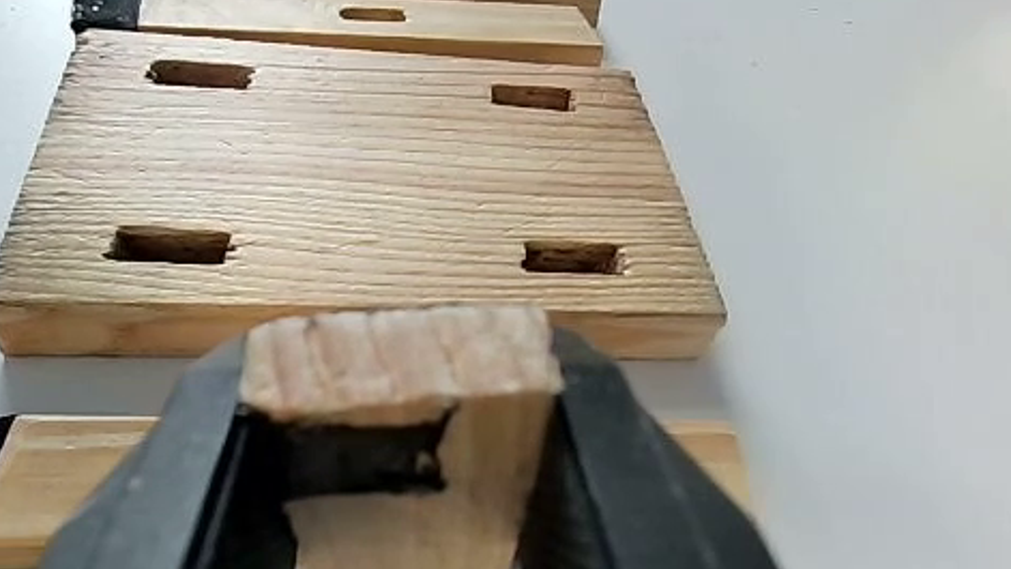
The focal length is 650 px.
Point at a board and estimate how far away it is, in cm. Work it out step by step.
Pixel: (217, 185)
Endpoints: (22, 193), (681, 195)
Apparent size = √((681 - 22)² + (195 - 193)²) = 659 px
Actual size ≈ 22.7 cm
Distance = focal length · actual size / apparent size = 650 · 22.7 / 659 = 22.4 cm
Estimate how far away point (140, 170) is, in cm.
21.7
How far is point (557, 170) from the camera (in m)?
0.247
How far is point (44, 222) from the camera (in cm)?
20.0
